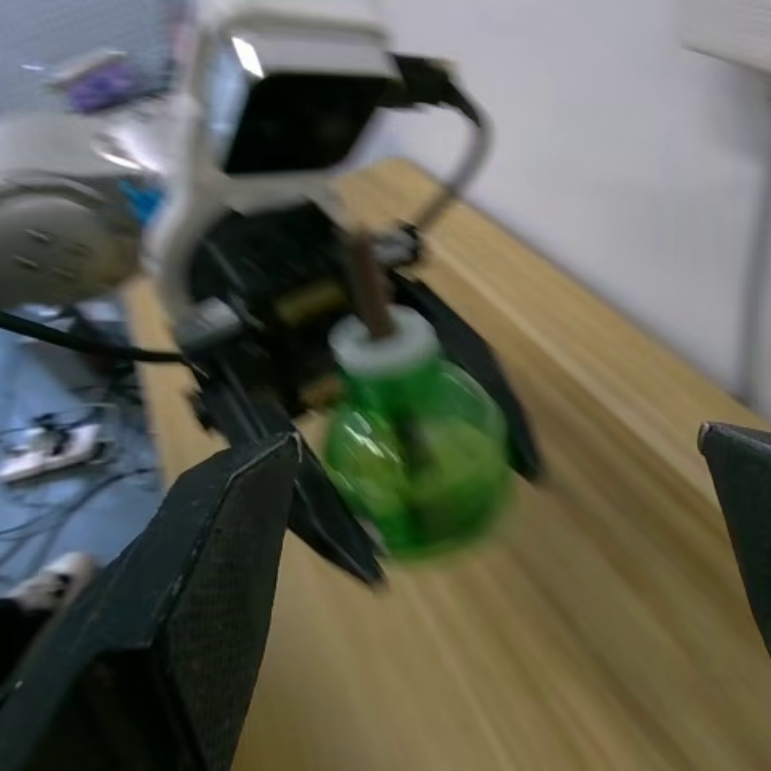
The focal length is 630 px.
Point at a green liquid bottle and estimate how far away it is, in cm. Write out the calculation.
Pixel: (415, 448)
Endpoints: (340, 487), (472, 377)
Size in pixels = √((472 - 340)² + (487 - 377)²) = 172 px
Real size ≈ 4.2 cm
Depth = focal length × real size / size in pixels = 630 × 4.2 / 172 = 15.4 cm
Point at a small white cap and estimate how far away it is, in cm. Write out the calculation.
Pixel: (394, 354)
Endpoints: (334, 355), (434, 330)
Size in pixels = √((434 - 334)² + (355 - 330)²) = 103 px
Real size ≈ 2.4 cm
Depth = focal length × real size / size in pixels = 630 × 2.4 / 103 = 14.7 cm
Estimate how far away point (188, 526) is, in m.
0.070
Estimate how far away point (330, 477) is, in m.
0.154
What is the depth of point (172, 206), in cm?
19.9
